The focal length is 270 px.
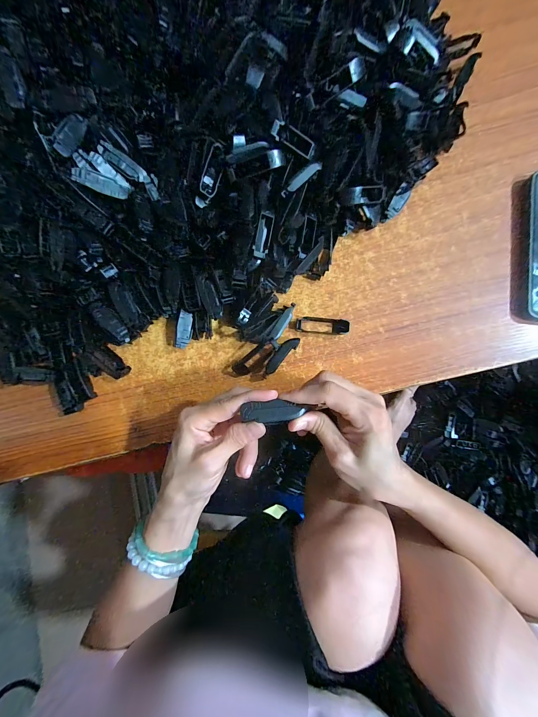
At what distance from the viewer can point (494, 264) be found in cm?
29.9

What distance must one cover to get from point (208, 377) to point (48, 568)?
3.779ft

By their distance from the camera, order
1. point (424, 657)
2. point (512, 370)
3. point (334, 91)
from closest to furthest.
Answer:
point (424, 657) → point (334, 91) → point (512, 370)

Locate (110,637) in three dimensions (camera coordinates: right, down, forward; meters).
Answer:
(-0.146, 0.256, 0.250)

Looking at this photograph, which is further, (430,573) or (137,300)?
(137,300)

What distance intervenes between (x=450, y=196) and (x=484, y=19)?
24.6 centimetres

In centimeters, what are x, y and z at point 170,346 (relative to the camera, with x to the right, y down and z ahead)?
(-11.3, -1.3, 31.4)

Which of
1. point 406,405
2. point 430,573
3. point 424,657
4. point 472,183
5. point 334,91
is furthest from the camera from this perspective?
point 406,405

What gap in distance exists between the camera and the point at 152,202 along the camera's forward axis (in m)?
0.271

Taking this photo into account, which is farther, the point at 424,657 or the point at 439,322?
the point at 439,322

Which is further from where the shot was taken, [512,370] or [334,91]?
[512,370]

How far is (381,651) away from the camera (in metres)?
0.190

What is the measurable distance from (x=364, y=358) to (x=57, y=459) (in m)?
0.363

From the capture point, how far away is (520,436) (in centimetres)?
59.9

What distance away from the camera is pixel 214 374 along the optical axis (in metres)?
0.307

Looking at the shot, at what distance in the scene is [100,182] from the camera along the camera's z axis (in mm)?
273

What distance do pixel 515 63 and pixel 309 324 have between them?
40.3 centimetres

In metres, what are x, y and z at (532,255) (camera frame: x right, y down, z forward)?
(0.278, -0.109, 0.286)

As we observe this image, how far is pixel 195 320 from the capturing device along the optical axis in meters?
0.299

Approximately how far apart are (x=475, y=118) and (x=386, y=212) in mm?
163

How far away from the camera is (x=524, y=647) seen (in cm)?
17.6

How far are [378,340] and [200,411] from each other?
0.202 m

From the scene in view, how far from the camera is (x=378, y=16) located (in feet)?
0.924
